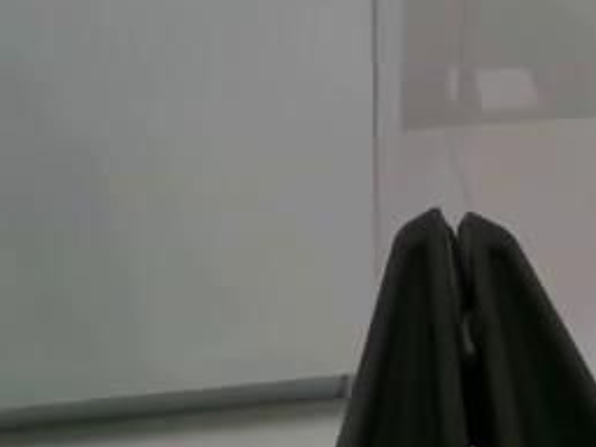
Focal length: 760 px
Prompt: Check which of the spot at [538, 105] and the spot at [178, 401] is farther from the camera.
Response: The spot at [538, 105].

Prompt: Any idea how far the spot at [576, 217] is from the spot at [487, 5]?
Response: Around 34.4 cm.

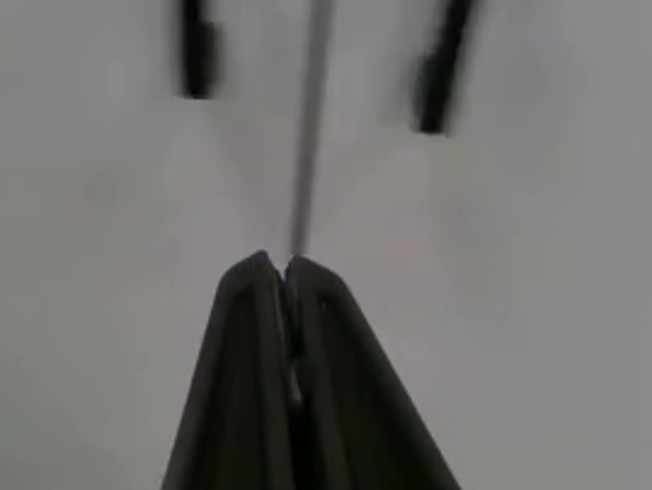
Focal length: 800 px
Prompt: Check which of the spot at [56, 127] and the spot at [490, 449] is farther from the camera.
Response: The spot at [490, 449].

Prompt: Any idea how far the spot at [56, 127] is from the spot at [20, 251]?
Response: Around 7.4 cm.

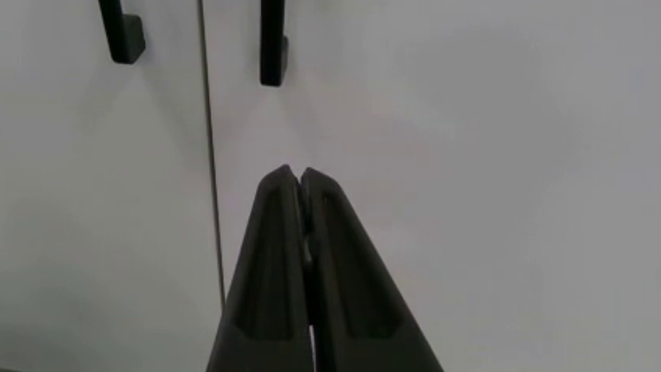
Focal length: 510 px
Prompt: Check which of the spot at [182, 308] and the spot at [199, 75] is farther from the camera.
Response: The spot at [182, 308].

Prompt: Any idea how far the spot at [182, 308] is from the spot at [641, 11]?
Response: Around 38.9 cm.

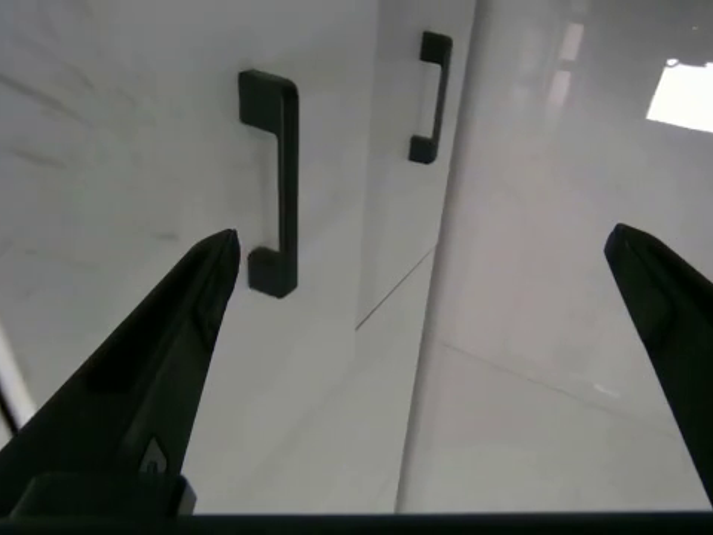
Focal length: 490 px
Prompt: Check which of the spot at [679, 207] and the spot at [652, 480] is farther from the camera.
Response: The spot at [652, 480].

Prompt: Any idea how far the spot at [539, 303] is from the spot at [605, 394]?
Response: Around 15.3 cm.

